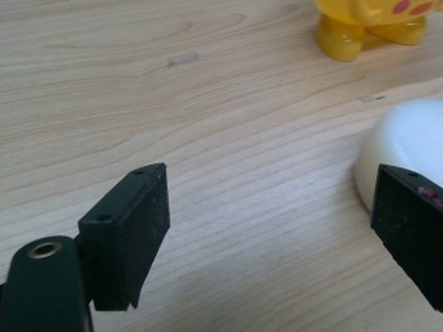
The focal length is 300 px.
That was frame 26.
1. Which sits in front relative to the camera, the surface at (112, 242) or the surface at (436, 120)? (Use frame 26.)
the surface at (112, 242)
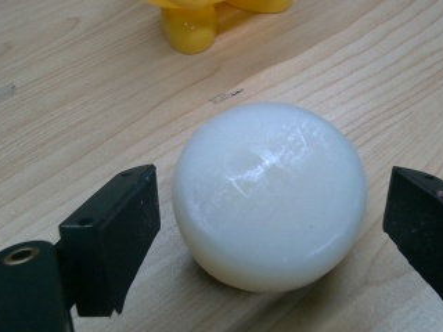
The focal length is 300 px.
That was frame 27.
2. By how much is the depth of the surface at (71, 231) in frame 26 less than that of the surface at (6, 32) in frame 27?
0.063 meters
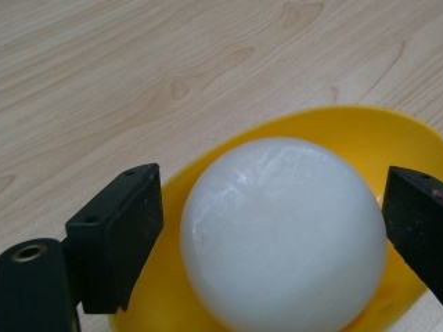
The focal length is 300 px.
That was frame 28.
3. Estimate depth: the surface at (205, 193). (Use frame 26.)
around 0.146 meters
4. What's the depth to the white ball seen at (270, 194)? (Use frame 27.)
around 0.091 meters
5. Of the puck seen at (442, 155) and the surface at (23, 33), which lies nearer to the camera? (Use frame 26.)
the puck seen at (442, 155)
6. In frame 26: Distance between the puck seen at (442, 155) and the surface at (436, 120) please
around 0.019 meters
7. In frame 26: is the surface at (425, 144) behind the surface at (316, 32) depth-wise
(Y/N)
N
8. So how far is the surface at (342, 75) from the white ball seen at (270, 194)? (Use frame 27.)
around 0.106 meters
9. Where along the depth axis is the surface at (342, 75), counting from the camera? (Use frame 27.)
around 0.162 meters
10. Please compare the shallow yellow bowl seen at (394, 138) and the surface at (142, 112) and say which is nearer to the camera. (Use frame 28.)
the shallow yellow bowl seen at (394, 138)
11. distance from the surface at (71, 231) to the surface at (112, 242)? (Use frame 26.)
around 0.082 meters
